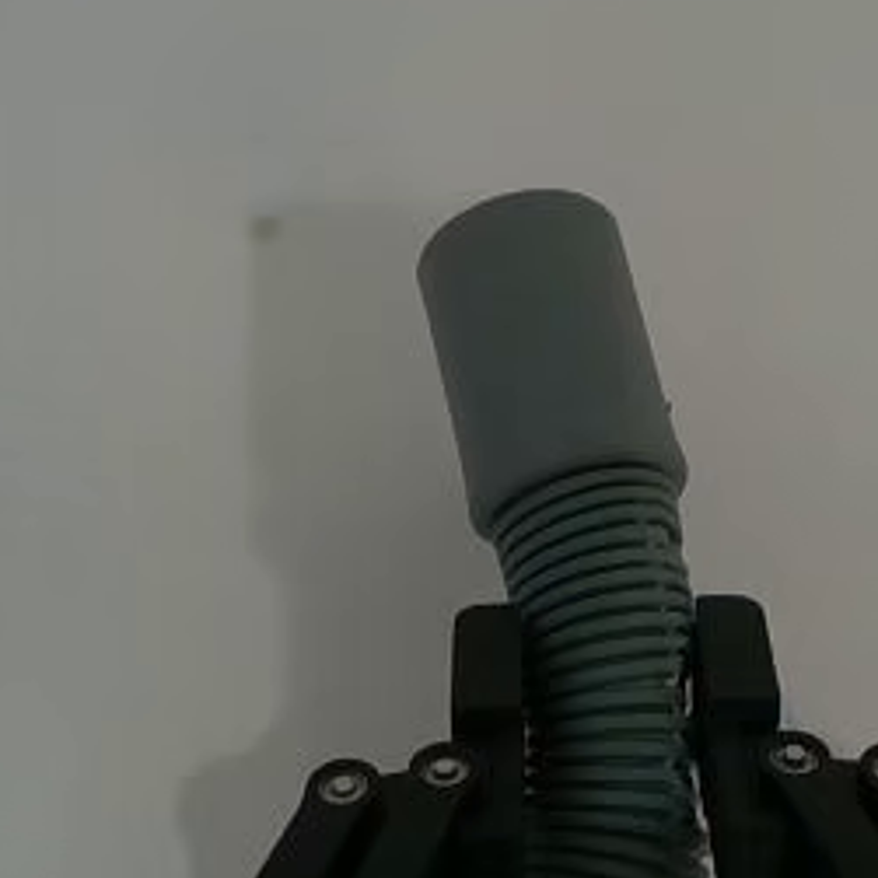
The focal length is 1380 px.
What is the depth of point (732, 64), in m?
0.228
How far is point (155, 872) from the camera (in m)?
0.181
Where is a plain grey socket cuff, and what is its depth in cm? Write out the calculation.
Position in the image: (554, 341)
Endpoints: (443, 378), (644, 332)
Apparent size = √((644 - 443)² + (378 - 332)²) = 206 px
Physical size ≈ 2.6 cm
Distance = focal length · physical size / apparent size = 1380 · 2.6 / 206 = 17.4 cm
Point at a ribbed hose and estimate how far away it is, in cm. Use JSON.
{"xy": [610, 673], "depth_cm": 16.1}
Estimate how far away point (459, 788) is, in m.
0.149
